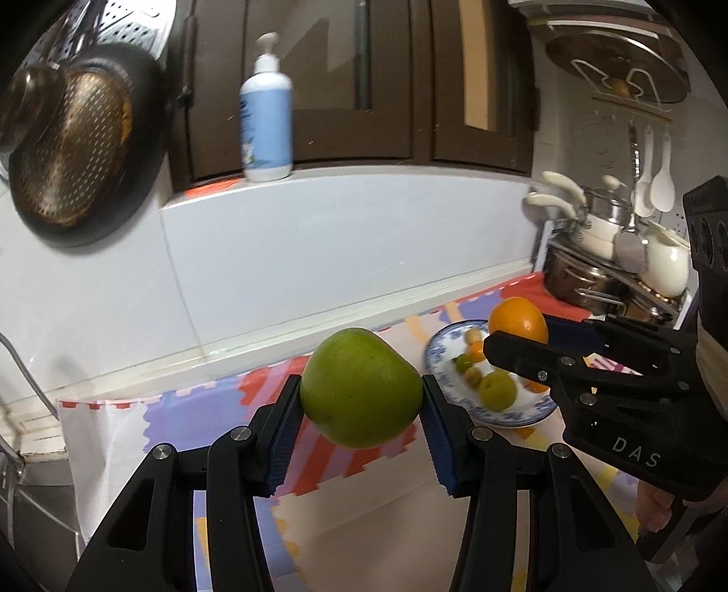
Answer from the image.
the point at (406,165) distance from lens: 394mm
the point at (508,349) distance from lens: 113mm
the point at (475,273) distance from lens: 510mm
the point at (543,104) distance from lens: 427mm
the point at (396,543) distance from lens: 181mm
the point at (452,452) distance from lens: 68mm
